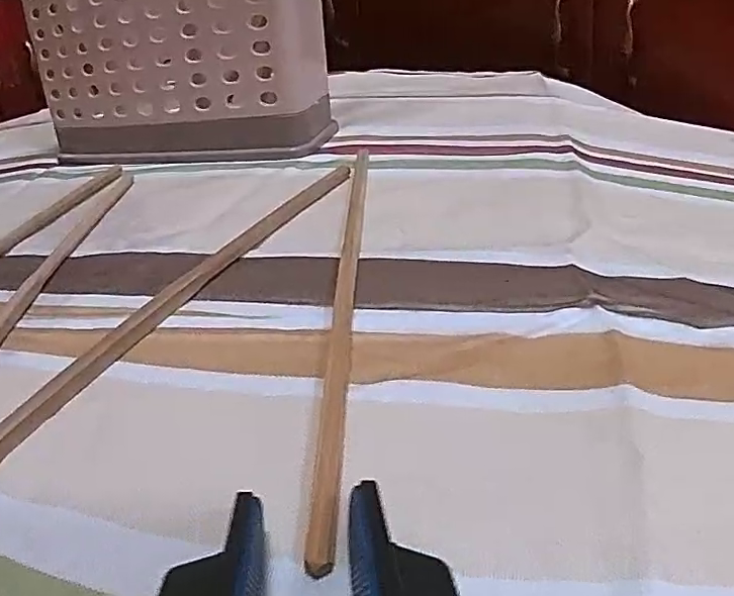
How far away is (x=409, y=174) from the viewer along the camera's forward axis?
11.49 inches

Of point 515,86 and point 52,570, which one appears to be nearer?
point 52,570

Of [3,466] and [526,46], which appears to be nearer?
[3,466]

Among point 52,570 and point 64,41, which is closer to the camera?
point 52,570

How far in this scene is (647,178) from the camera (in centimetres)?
28.5

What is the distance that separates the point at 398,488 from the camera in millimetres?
135

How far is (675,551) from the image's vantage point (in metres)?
0.11

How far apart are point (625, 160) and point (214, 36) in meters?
0.22

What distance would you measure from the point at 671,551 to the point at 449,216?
16.4 centimetres

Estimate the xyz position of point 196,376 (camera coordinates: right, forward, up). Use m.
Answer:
(-0.049, 0.173, -0.022)

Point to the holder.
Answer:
[166,52]

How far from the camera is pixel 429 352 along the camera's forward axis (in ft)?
0.58

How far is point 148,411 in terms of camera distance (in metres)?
0.16

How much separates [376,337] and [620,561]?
0.318ft

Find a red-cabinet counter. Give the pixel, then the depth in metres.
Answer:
(703, 9), 0.519 metres

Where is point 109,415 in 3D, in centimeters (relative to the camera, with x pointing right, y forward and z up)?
(-7.1, 16.0, -3.2)

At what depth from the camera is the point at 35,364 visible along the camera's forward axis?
18.2 cm

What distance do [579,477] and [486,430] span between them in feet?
0.09

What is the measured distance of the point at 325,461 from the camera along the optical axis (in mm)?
143
